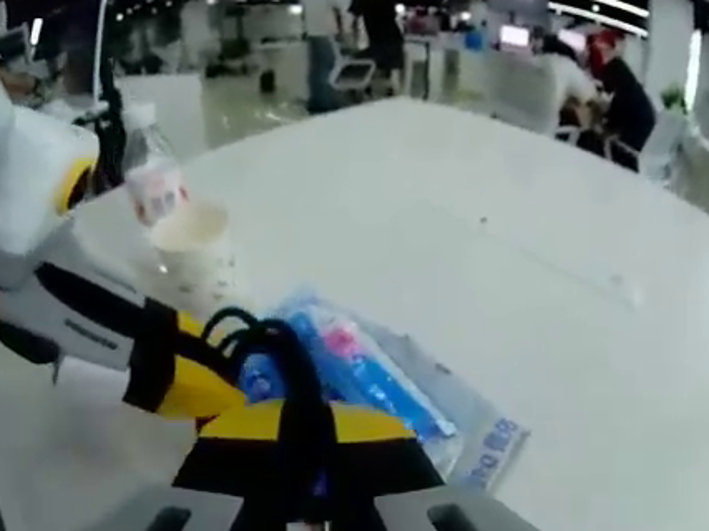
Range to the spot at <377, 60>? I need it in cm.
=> Approx. 269.2 centimeters.
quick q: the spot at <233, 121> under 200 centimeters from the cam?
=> No.
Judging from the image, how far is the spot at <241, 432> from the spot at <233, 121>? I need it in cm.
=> Approx. 381.7 centimeters.
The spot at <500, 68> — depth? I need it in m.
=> Approx. 1.776 meters.
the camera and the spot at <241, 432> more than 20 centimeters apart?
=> No.
